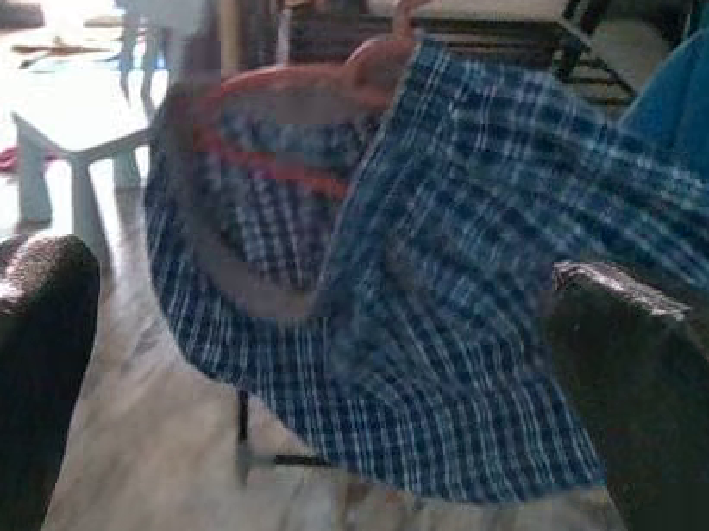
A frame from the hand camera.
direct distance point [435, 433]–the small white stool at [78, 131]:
94 centimetres
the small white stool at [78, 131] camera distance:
114 centimetres
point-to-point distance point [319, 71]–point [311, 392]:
20 centimetres
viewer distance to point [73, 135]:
112 centimetres
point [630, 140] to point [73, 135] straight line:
102 centimetres
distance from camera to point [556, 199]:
32 centimetres
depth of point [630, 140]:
30 centimetres
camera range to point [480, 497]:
42 centimetres
